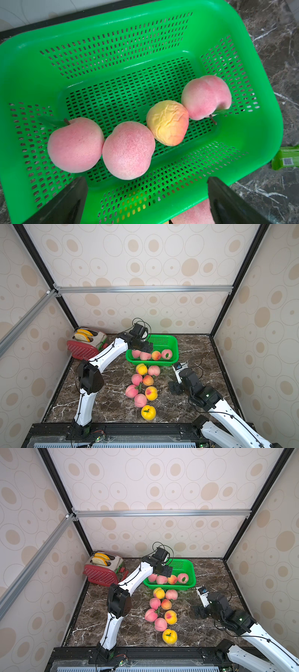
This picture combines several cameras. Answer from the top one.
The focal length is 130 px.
Between the basket at x=259, y=126 and the pink peach at x=128, y=150, my fingertips are closest to the pink peach.
